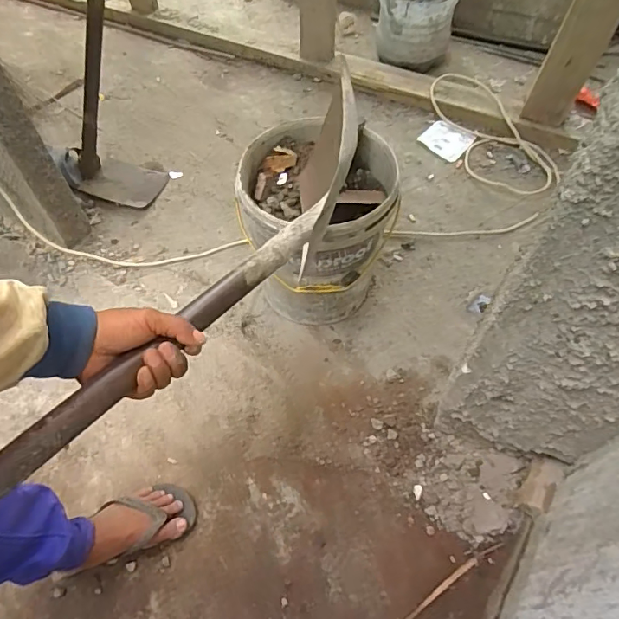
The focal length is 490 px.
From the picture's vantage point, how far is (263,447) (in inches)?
38.90

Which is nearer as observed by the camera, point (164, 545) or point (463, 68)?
point (164, 545)

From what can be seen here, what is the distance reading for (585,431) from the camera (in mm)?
681

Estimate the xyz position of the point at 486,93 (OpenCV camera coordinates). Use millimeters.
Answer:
(537, -661, 1495)

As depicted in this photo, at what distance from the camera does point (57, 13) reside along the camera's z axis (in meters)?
1.794

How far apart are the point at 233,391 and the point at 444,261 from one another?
0.610 meters

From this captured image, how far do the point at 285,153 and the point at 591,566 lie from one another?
0.794m

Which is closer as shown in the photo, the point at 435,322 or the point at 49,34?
the point at 435,322

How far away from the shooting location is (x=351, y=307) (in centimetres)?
113.2

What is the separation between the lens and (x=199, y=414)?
102.5 centimetres

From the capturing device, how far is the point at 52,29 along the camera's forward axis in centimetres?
179.0

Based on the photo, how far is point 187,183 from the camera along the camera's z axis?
54.93 inches

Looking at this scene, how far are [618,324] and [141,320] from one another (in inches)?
18.41

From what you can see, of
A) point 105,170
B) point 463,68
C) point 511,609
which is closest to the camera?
point 511,609

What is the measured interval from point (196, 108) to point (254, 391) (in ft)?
3.339

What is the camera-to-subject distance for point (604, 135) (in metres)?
0.374

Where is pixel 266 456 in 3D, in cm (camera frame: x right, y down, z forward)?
(-8.8, 28.5, 97.9)

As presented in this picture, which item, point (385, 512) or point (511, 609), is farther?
point (385, 512)

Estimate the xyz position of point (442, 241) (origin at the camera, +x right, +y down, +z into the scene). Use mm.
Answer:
(337, -179, 1273)

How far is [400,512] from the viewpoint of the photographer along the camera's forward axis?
92.4 cm

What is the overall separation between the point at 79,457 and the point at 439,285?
890mm

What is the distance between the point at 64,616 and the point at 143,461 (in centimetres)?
27.4

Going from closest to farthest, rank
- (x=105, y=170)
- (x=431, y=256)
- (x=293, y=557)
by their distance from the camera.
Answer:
(x=293, y=557), (x=431, y=256), (x=105, y=170)
